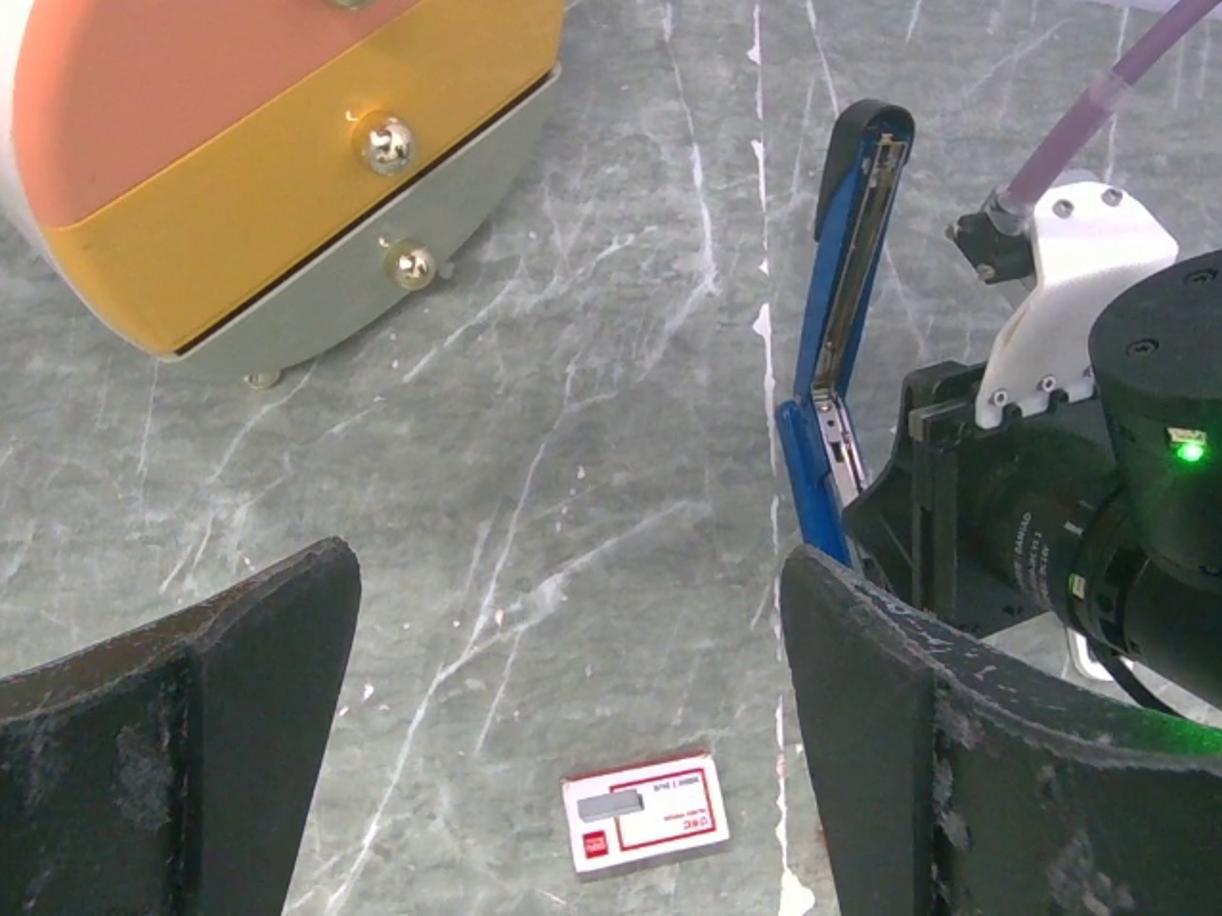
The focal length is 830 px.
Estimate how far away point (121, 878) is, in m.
0.076
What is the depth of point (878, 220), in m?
0.360
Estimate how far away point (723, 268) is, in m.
0.471
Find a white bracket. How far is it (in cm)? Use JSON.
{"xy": [1100, 241], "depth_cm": 24.2}
